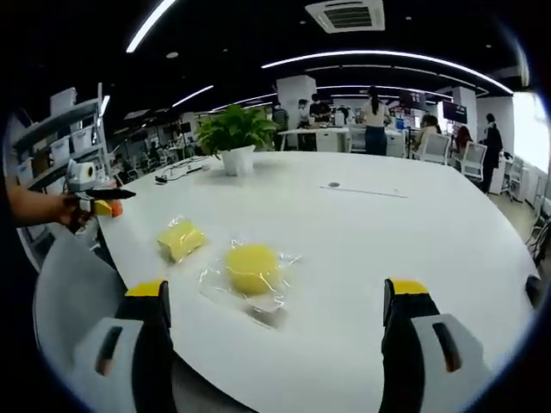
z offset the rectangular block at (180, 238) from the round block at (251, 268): 85 millimetres
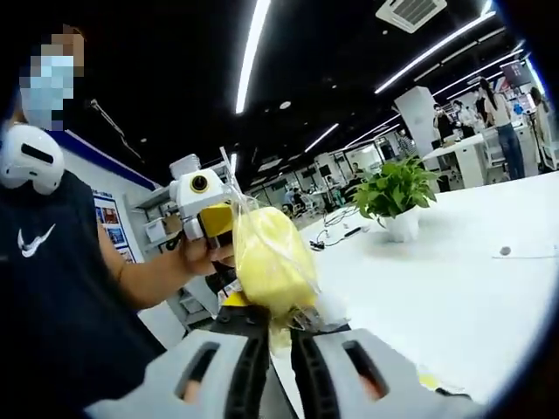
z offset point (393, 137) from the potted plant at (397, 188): 4044 millimetres
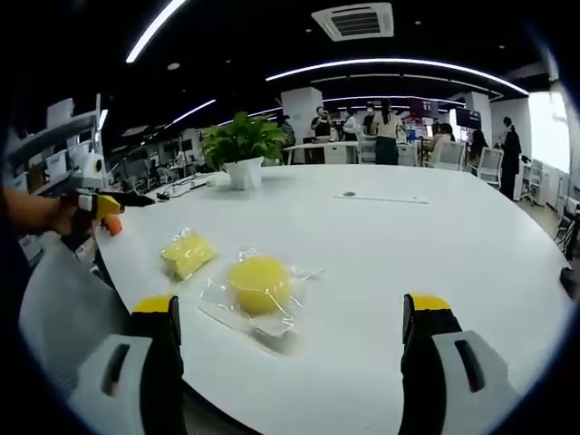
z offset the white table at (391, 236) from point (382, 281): 101 millimetres
